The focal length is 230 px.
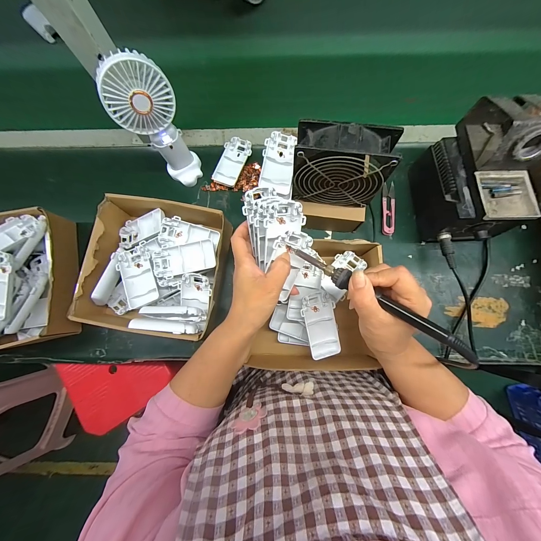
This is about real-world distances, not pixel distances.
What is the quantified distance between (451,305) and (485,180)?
0.20 meters

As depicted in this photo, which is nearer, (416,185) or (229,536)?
(229,536)

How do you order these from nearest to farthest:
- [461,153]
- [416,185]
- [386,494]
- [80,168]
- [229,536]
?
[229,536]
[386,494]
[461,153]
[416,185]
[80,168]

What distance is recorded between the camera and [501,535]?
0.535 ft

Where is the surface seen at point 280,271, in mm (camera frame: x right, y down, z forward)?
(12, 1, 263)

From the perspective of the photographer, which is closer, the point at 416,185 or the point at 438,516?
the point at 438,516

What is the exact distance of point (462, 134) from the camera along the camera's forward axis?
34.3 cm

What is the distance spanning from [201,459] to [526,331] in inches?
20.32

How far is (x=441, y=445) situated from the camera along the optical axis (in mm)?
223

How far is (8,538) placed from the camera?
1.01 m

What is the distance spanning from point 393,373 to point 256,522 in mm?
204

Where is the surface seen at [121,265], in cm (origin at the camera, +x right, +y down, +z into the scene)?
(-23.0, -0.7, 35.5)

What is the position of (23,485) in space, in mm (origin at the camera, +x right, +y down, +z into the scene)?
(-1080, 941, 1006)

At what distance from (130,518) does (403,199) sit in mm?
542

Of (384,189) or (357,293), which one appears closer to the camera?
(357,293)

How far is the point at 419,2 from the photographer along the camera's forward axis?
0.54 meters

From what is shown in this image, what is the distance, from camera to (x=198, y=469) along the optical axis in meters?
0.22

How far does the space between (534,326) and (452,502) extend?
1.189 ft

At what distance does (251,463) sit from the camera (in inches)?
8.24

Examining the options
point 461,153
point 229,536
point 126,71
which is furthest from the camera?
point 461,153

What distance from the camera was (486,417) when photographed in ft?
0.90

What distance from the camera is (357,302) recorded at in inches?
9.06

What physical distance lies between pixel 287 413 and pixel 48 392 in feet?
3.86
